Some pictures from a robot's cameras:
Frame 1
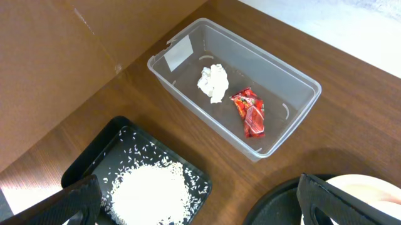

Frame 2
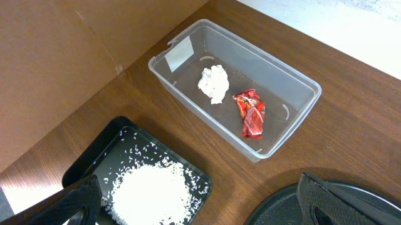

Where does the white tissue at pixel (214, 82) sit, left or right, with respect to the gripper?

Right.

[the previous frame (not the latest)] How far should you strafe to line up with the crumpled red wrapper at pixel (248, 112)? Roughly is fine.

10 cm right.

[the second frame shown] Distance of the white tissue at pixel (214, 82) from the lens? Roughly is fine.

48 cm.

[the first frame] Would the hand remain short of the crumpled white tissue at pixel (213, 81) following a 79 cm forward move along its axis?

No.

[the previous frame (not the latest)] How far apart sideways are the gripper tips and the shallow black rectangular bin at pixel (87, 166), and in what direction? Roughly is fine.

25 cm left.

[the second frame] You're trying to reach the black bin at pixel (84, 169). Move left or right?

Left.

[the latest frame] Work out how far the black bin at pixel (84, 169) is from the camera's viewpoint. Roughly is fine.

44 cm.

